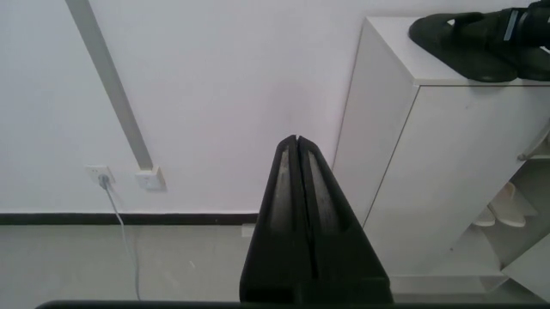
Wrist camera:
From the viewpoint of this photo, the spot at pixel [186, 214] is 37.4in away.
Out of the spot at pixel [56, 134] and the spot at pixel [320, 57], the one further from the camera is the spot at pixel [56, 134].
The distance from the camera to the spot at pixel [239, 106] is 26.3in.
